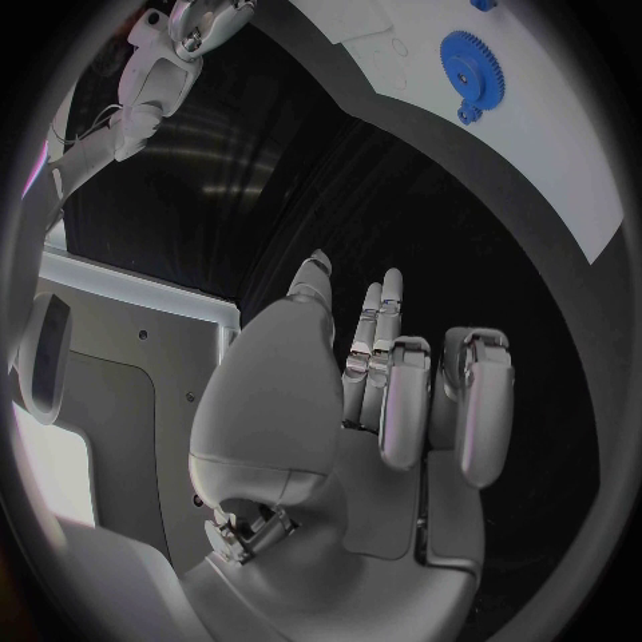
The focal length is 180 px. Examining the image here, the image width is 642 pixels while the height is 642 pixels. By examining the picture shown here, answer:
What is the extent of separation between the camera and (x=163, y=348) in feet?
4.056

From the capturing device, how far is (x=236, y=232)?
117.7 cm

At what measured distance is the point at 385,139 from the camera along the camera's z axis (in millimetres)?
523

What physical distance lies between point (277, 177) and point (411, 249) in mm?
874

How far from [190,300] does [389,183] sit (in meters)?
1.794

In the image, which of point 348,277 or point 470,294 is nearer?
point 470,294

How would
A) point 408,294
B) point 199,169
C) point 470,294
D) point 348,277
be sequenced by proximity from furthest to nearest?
point 199,169 > point 348,277 > point 408,294 > point 470,294

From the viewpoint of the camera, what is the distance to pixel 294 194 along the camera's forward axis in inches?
39.62

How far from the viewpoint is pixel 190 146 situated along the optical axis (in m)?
0.674

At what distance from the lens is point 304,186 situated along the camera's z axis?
937mm

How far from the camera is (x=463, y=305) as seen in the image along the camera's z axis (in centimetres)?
32.4

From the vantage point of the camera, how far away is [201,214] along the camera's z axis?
3.384 feet

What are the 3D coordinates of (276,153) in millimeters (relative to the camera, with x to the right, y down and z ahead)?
(-258, -743, 812)

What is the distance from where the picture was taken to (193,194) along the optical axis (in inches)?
35.89

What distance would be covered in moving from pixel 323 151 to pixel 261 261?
0.782 meters

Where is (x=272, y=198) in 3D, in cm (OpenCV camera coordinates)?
(-32.2, -62.5, 101.9)

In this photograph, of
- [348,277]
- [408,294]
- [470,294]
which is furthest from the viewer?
[348,277]

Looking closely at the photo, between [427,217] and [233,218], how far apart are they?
3.912 ft

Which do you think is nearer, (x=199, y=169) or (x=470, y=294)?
(x=470, y=294)

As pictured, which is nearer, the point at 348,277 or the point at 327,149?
the point at 348,277

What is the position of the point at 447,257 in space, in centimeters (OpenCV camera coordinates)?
(28.9, -12.1, 35.3)

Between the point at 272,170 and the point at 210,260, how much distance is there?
2.833 ft

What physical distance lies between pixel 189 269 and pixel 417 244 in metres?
1.811
